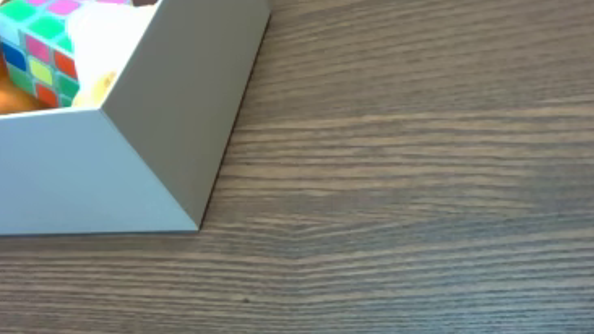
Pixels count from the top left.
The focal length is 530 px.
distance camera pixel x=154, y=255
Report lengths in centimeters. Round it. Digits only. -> 28
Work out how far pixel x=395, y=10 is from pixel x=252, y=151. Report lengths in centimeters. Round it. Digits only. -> 14
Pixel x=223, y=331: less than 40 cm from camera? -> yes
